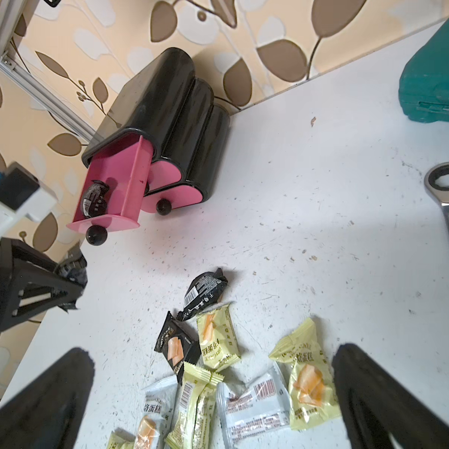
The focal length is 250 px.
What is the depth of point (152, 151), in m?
0.391
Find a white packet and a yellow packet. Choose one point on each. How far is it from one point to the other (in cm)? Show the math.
White packet: at (160, 393), depth ≈ 31.2 cm
Yellow packet: at (297, 351), depth ≈ 22.6 cm
Offset in the image plane ≈ 16.6 cm
Depth offset = 31.2 − 22.6 = 8.6 cm
Total distance = √(offset in the image plane² + depth offset²) = √(16.6² + 8.6²) = 18.7 cm
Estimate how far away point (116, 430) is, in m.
0.348
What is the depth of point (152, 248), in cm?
50.9
